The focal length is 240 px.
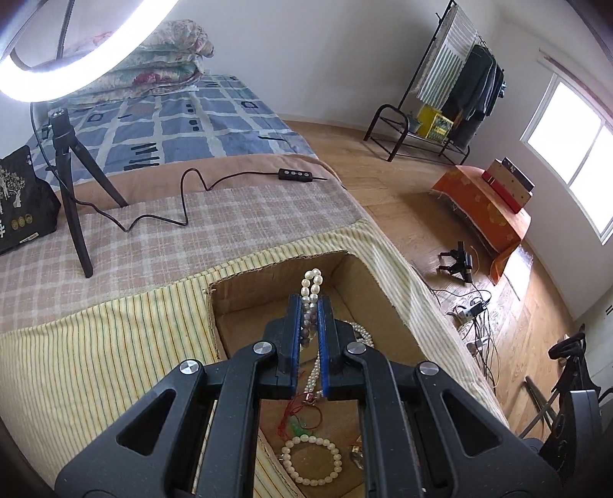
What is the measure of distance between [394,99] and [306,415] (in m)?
2.33

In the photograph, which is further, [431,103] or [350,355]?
[431,103]

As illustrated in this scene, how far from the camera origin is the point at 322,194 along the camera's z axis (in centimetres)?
44.1

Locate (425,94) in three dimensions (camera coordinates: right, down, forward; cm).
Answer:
(89.1, -112.2, 137.6)

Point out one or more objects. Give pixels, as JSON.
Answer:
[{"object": "ring light tripod", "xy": [69, 201]}, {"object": "black bag", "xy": [23, 203]}, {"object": "thin pearl necklace", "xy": [311, 284]}]

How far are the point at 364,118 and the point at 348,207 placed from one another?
5.949ft

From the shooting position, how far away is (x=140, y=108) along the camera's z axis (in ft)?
1.80

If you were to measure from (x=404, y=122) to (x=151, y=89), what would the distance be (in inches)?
71.05

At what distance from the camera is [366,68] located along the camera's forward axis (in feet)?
4.72

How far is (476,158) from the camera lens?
225.0 cm

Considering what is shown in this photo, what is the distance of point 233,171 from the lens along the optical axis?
0.41 meters

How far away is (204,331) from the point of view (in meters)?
0.22

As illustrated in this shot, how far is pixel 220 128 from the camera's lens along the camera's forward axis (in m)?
0.56

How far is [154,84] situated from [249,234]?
2.753 ft

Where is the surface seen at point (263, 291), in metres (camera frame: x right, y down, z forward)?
(-0.046, 0.052, 0.242)

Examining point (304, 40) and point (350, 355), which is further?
point (304, 40)

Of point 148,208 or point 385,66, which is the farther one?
point 385,66

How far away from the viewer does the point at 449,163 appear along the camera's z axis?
2.40 meters
